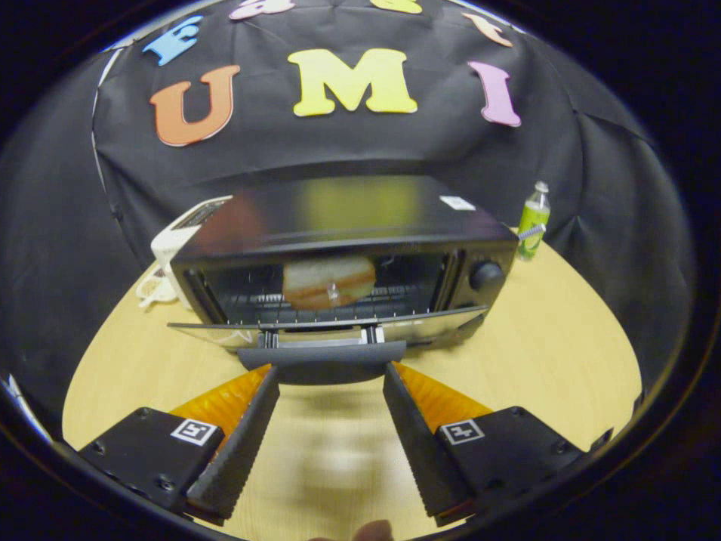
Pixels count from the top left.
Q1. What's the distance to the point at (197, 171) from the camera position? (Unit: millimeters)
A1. Approx. 582 mm

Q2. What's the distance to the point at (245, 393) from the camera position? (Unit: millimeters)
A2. Approx. 102 mm

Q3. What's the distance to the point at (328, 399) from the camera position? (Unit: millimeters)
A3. Approx. 240 mm

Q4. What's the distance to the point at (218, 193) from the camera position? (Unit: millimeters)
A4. Approx. 637 mm

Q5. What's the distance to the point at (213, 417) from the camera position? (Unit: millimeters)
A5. Approx. 73 mm

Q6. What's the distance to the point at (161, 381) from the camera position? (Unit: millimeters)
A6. Approx. 219 mm

